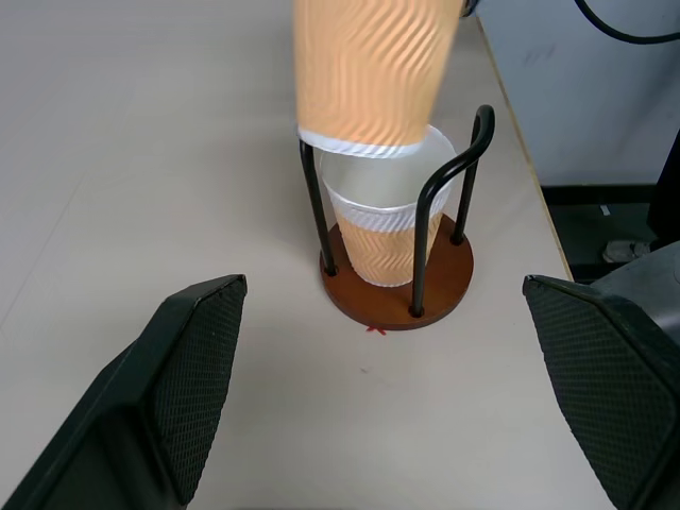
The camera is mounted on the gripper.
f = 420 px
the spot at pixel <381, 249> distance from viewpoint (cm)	24
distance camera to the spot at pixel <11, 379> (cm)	27
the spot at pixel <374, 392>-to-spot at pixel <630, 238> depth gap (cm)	86
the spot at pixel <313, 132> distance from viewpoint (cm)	18
